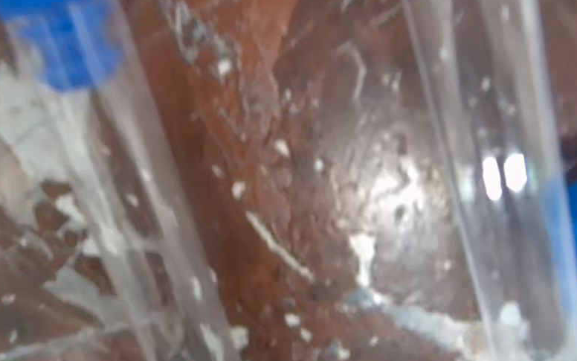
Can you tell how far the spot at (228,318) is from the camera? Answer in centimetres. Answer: 9.2 centimetres.
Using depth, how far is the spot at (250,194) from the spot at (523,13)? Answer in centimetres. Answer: 4.8 centimetres.
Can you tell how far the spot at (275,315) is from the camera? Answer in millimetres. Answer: 93 millimetres.
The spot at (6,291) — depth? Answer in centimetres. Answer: 8.3 centimetres.
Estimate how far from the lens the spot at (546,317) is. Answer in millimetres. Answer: 101 millimetres.
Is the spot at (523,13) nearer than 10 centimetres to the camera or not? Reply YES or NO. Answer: YES.
